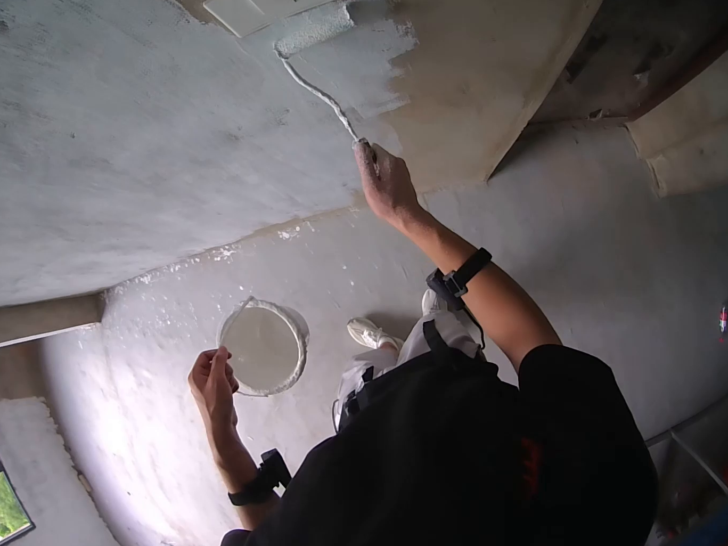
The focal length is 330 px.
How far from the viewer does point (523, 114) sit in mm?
675

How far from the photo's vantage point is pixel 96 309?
6.411 feet

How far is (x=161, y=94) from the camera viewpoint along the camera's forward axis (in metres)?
0.334

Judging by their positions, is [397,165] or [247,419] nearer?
[397,165]

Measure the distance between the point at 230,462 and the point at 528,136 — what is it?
166.5 cm

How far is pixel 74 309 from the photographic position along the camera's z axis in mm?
1819

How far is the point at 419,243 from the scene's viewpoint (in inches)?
18.27

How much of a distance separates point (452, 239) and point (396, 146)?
0.444 metres

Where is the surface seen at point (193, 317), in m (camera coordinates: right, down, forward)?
(-1.028, 0.265, 1.777)

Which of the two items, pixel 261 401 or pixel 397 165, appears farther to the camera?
pixel 261 401

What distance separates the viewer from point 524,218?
139.7cm

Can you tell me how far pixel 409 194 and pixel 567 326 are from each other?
129.8 centimetres

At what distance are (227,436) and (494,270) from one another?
1.417 ft

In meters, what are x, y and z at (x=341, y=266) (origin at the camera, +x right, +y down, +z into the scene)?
(-0.107, -0.032, 1.557)

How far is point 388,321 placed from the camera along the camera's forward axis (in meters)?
1.457

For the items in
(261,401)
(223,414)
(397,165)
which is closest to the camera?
(223,414)

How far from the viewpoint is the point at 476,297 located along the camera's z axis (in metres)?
0.427

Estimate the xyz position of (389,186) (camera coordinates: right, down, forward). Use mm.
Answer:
(37, -118, 441)

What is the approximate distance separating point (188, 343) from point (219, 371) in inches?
66.14

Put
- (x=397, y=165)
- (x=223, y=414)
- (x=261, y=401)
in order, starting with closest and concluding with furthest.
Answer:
(x=223, y=414), (x=397, y=165), (x=261, y=401)

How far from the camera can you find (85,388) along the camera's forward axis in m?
2.033

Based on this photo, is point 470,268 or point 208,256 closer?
point 470,268

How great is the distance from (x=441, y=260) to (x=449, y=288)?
44 millimetres
